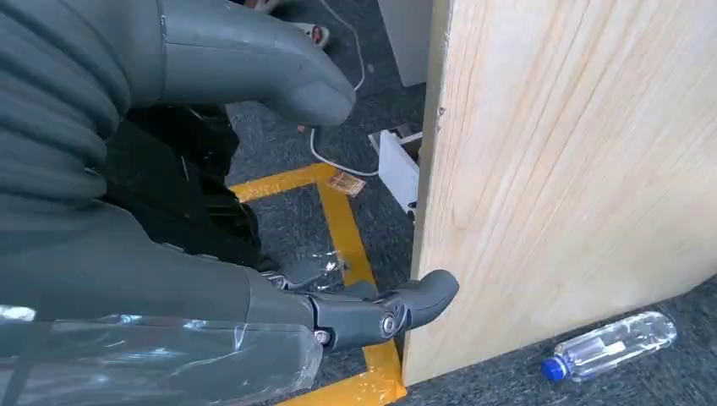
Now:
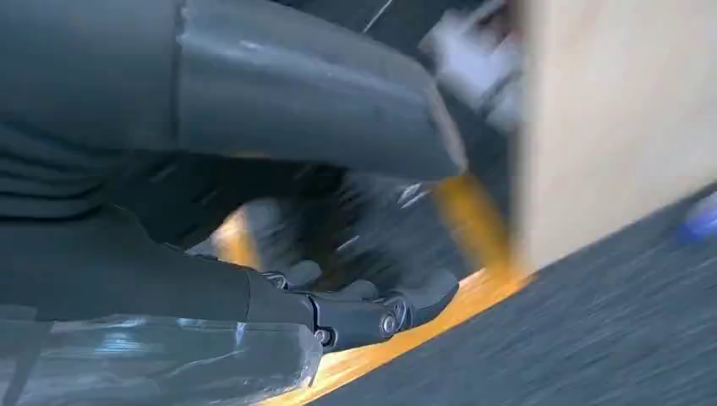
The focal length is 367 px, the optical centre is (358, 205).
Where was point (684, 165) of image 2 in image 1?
[539, 321]
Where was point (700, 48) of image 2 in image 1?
[544, 255]
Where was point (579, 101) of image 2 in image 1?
[453, 275]
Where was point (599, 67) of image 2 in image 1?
[470, 257]
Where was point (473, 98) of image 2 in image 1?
[395, 205]
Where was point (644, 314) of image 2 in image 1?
out of view
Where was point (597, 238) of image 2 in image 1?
[469, 365]
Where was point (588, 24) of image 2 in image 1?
[461, 232]
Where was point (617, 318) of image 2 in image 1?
out of view
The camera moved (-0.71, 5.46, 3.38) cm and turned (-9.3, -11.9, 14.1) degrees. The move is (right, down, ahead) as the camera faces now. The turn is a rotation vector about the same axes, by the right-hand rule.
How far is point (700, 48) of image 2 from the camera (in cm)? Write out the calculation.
In image 1: (544, 255)
Lens distortion: small
Corrected for the turn = (544, 255) rotated by (9.3, 11.9, -14.1) degrees = (653, 134)
Disparity in y = 134 - 48 = 86 px
Pixels from centre = 134 - 205 = -71 px
Depth = (focal length · move down - pixels from centre · move ahead) / disparity = (367 · 5.46 - (-71) · 3.38) / 86 = (2003.82 - (-239.98)) / 86 = 2243.8 / 86 = 26.1 cm
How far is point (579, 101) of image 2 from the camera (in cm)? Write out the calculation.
In image 1: (453, 275)
Lens distortion: small
Corrected for the turn = (453, 275) rotated by (9.3, 11.9, -14.1) degrees = (546, 182)
Disparity in y = 182 - 101 = 81 px
Pixels from centre = 182 - 205 = -23 px
Depth = (focal length · move down - pixels from centre · move ahead) / disparity = (367 · 5.46 - (-23) · 3.38) / 81 = (2003.82 - (-77.74)) / 81 = 2081.56 / 81 = 25.7 cm
